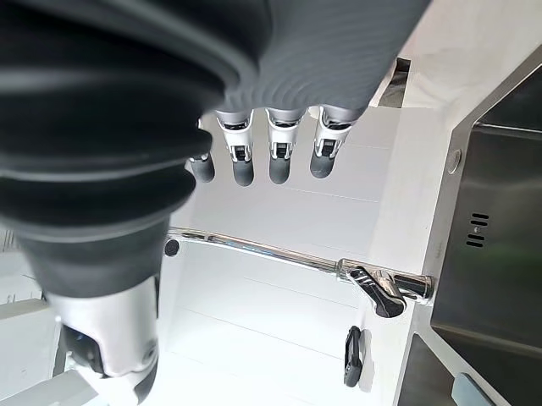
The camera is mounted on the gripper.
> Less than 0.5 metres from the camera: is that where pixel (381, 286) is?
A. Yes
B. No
A. Yes
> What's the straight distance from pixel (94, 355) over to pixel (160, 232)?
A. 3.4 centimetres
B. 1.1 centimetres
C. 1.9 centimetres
A. 3.4 centimetres
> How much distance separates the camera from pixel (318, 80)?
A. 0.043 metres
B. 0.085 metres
B. 0.085 metres
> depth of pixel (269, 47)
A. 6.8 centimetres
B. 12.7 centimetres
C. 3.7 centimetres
A. 6.8 centimetres
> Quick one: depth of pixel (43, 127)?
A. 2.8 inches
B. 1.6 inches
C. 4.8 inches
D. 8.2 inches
B. 1.6 inches
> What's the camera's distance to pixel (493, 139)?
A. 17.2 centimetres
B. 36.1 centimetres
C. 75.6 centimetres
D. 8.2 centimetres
B. 36.1 centimetres
